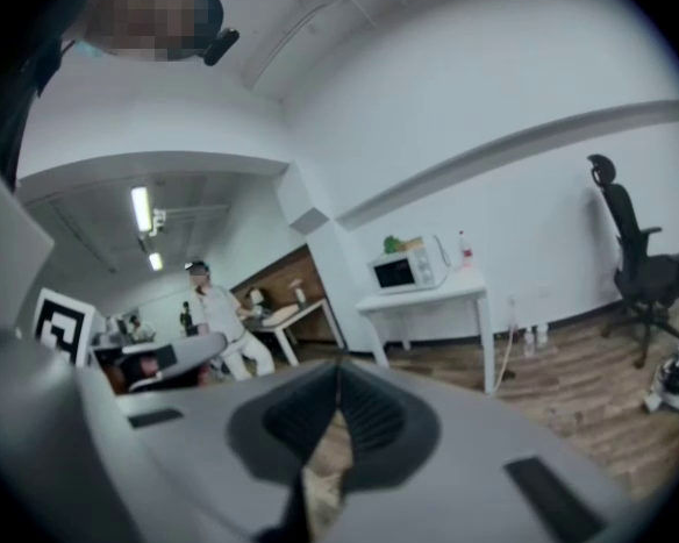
pixel (335, 247) range from camera = 1.66 m
direct distance pixel (494, 331)–pixel (300, 278) = 2.29 m
nearer of pixel (471, 294) and pixel (341, 263) = pixel (471, 294)
